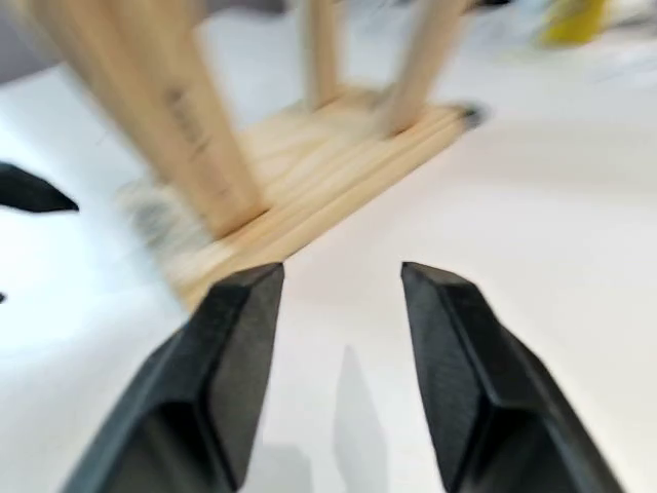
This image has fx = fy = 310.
viewer distance to the seat board near (x=340, y=176):
21 centimeters
estimated depth of point (x=290, y=258):
20 centimeters
3D dist the seat board near (x=340, y=176) to point (x=447, y=467):
18 centimeters
